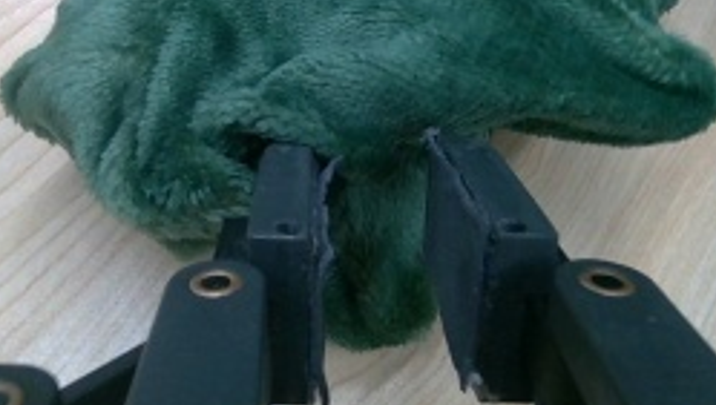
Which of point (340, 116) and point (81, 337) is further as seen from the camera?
point (81, 337)

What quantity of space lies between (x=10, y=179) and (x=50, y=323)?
42 mm

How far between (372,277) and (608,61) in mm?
59

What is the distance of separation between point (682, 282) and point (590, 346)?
114 mm

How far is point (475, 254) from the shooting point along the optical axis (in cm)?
7.9

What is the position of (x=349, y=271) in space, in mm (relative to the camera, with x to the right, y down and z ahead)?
(-2, 13, 117)

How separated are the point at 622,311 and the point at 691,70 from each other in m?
0.063

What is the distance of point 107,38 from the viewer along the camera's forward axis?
0.112 meters

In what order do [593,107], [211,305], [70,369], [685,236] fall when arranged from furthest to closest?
[685,236]
[70,369]
[593,107]
[211,305]

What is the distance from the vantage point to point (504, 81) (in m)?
0.105

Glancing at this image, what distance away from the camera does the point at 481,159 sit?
92 mm

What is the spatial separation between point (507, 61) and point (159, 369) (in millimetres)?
81

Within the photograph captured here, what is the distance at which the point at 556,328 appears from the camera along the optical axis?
0.238ft

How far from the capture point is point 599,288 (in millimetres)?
73

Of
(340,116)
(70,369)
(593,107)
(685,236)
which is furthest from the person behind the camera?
(685,236)

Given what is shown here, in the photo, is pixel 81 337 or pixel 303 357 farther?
pixel 81 337

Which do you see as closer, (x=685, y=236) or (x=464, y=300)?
(x=464, y=300)

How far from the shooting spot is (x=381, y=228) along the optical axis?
0.112 metres

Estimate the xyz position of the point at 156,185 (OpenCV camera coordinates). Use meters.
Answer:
(-0.034, -0.003, 0.103)

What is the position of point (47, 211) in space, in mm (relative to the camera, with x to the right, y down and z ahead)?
(-80, 2, 155)

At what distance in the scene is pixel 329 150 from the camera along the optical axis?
3.70 inches

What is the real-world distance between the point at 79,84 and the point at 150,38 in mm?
16

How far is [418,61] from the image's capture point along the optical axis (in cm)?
10.9
